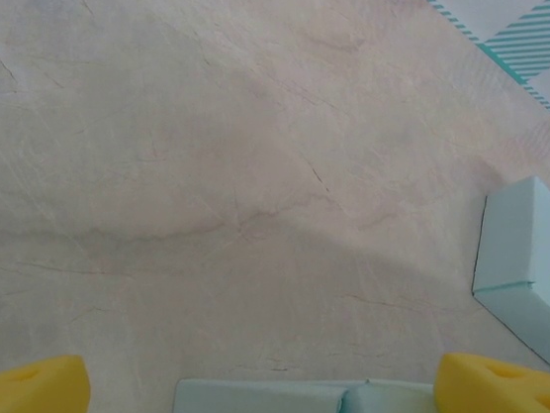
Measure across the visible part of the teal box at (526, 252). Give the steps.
True size: about 12.9 cm
Edges: (526, 179), (526, 344)
Apparent size = 344 - 179 = 165 px
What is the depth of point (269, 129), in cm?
22.9
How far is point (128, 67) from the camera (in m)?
0.192
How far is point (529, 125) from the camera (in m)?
0.426
